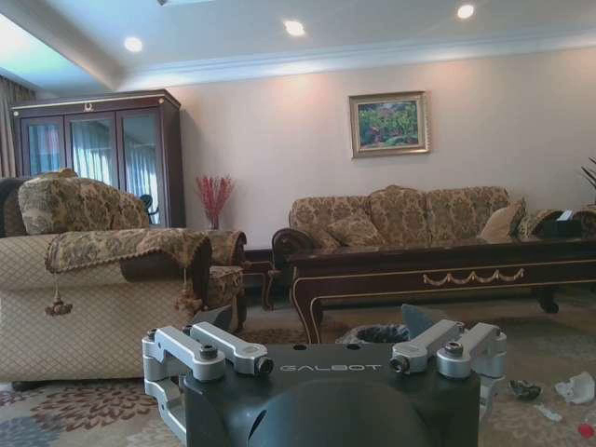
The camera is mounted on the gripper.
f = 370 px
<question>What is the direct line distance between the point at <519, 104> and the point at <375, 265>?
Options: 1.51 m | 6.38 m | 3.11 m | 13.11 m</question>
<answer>3.11 m</answer>
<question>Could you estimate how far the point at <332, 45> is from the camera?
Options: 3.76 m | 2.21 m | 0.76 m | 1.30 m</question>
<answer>3.76 m</answer>
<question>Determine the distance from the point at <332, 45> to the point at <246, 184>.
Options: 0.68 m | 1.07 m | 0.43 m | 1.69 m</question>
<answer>1.69 m</answer>
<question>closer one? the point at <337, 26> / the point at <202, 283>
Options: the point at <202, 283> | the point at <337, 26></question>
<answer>the point at <202, 283></answer>
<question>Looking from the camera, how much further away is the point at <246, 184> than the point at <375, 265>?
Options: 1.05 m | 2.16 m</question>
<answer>2.16 m</answer>
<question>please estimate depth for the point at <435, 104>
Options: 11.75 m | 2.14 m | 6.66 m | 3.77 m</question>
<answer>3.77 m</answer>
